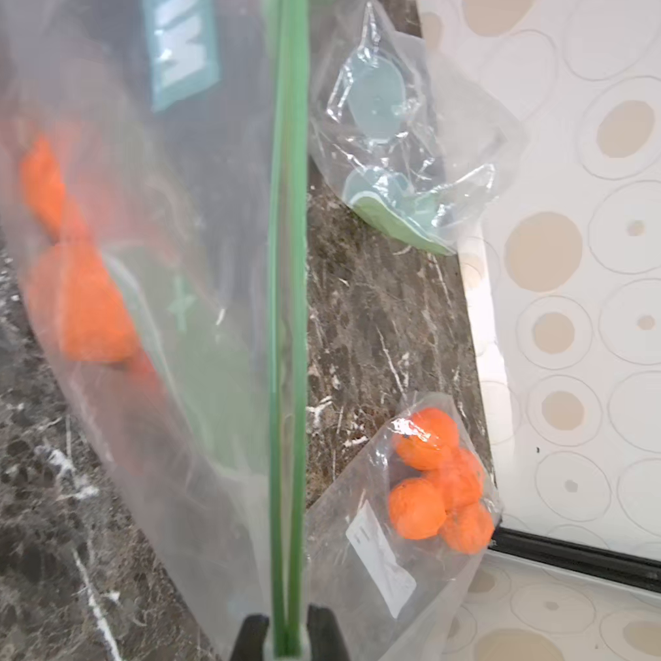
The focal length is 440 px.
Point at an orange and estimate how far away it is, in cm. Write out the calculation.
Location: (418, 511)
Endpoints: (390, 517), (443, 500)
Size in the image = √((443 - 390)² + (517 - 500)²) = 56 px
Physical size ≈ 6.4 cm
Depth = focal length × physical size / size in the image = 440 × 6.4 / 56 = 50.3 cm
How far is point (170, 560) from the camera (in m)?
0.36
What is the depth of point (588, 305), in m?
0.61
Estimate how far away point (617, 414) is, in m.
0.61
